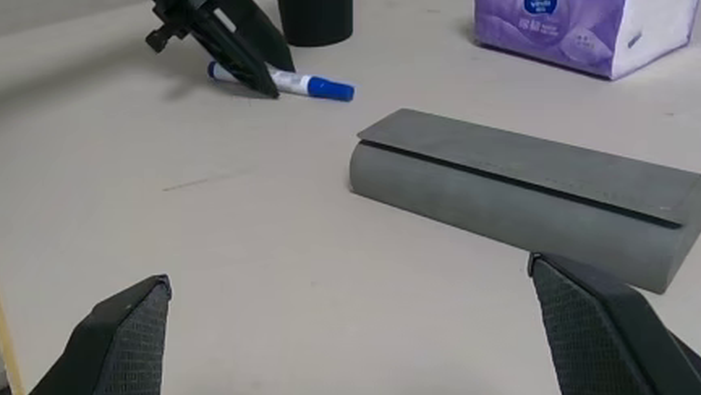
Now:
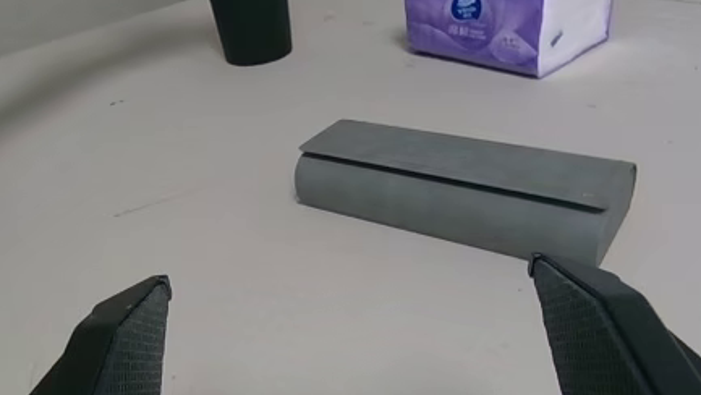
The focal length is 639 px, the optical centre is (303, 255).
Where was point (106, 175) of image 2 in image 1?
[156, 148]
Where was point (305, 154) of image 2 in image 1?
[362, 142]
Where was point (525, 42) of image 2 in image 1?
[600, 42]
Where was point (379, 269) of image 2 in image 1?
[431, 267]
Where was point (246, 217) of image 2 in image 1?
[296, 202]
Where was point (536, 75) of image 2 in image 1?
[609, 77]
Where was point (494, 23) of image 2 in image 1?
[569, 19]
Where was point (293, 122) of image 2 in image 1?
[350, 108]
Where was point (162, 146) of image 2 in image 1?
[215, 123]
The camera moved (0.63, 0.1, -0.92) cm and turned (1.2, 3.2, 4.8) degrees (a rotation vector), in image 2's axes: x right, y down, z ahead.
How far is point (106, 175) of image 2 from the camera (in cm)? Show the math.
Same point in image 1: (156, 148)
Lens distortion: small
Without the rotation = (156, 148) rotated by (-1.2, -3.2, -4.8) degrees = (110, 175)
Parallax in x = 110 − 106 = 4 px, too small to triangulate
Depth by eye ≈ 41.1 cm
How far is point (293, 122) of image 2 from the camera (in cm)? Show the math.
Same point in image 1: (350, 108)
Lens distortion: small
Without the rotation = (350, 108) rotated by (-1.2, -3.2, -4.8) degrees = (302, 120)
Parallax in x = 302 − 293 = 9 px, too small to triangulate
Depth by eye ≈ 43.8 cm
